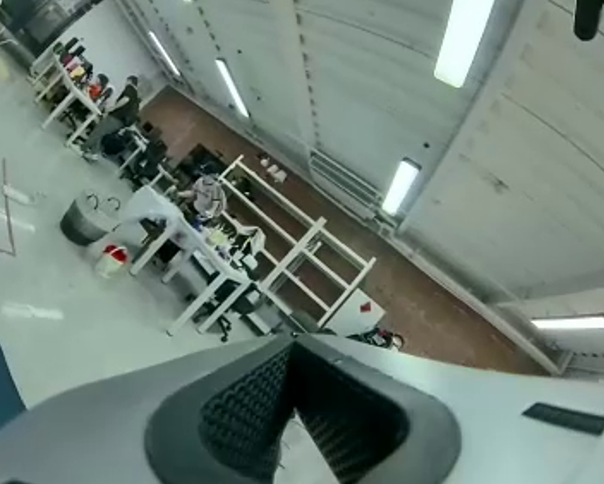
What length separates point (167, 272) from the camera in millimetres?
3001

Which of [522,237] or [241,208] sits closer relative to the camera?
[522,237]

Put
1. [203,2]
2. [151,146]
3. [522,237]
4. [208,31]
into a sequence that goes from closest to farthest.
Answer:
[522,237] → [203,2] → [208,31] → [151,146]

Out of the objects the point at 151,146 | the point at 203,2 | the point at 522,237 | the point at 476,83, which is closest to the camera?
the point at 476,83

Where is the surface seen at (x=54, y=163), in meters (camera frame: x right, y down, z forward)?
(-3.028, -0.872, 2.326)

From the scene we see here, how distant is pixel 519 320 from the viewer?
3.762 meters

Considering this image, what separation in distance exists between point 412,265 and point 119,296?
4373 millimetres

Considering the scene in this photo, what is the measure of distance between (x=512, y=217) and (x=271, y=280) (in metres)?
3.287

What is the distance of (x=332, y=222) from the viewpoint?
4.824 metres

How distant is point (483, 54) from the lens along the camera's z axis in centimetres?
128.9

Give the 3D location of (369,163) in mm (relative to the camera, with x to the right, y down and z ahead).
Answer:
(1020, -1155, 3694)

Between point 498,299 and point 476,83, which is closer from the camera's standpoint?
point 476,83

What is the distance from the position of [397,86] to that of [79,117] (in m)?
5.661

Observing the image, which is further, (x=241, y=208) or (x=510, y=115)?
(x=241, y=208)

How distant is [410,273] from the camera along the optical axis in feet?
14.684

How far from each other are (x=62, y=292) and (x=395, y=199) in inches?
131.94

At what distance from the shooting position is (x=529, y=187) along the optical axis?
1.878 meters

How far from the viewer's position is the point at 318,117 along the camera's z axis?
11.906ft

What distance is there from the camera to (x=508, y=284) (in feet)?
10.829

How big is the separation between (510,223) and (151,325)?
3.664 m

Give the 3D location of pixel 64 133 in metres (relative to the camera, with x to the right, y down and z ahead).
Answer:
(-4.138, -1.785, 3.276)

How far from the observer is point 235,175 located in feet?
15.954

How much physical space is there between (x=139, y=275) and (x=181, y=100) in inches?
193.67
